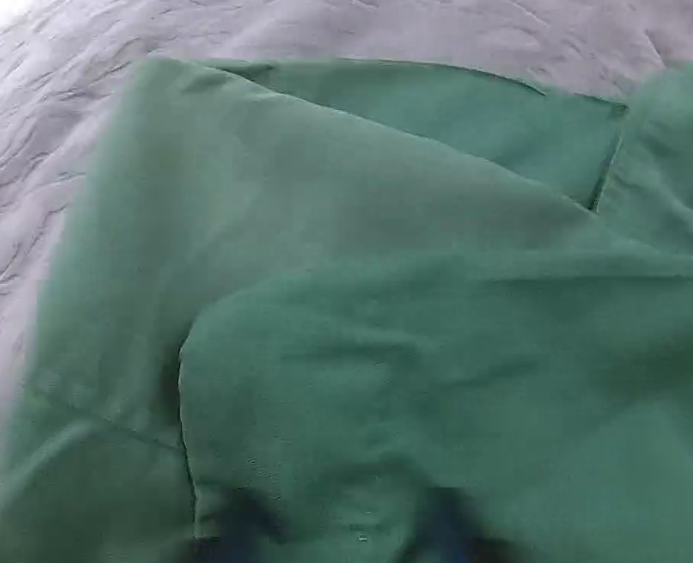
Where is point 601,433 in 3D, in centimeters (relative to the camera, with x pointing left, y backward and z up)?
(-6.2, -9.8, -3.4)

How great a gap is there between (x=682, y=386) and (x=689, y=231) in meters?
0.067

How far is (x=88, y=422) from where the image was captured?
10.5 cm

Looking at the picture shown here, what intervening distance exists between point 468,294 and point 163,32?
0.223m

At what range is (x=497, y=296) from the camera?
0.108 meters

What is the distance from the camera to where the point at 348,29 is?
0.645 feet

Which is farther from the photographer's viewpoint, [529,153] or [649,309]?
[529,153]

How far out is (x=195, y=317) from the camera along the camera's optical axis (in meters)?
0.115

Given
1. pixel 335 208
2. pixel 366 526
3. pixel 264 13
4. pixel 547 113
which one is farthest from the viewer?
pixel 264 13

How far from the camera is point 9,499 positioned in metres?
0.088

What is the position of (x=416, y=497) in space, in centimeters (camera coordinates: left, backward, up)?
(-1.6, -9.3, -4.6)

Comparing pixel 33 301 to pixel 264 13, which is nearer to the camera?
pixel 33 301

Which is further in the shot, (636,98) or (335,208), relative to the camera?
(636,98)

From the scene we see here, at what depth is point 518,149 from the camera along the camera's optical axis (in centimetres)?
14.9

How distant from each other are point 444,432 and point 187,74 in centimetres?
14.0

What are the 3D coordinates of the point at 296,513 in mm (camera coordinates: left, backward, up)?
(11, -92, -49)

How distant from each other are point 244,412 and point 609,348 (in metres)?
0.089

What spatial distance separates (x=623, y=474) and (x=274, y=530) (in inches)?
3.30

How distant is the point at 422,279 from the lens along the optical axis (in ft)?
0.362

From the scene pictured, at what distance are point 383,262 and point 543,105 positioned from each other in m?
0.103

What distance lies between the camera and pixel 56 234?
0.157 metres

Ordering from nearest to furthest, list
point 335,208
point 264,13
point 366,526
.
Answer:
point 366,526, point 335,208, point 264,13

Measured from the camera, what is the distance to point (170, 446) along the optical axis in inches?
4.11
